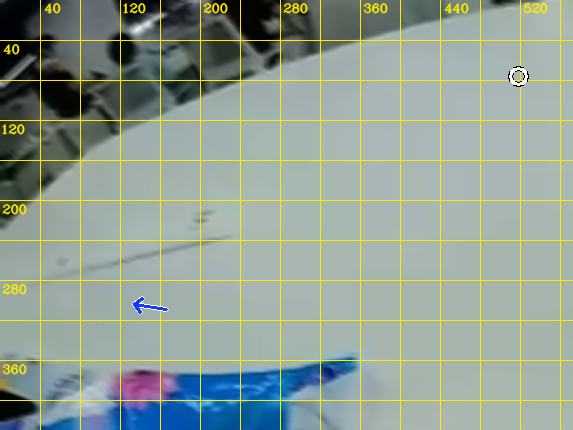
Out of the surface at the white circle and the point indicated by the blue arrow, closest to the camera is the point indicated by the blue arrow.
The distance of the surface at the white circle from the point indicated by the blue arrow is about fifteen inches.
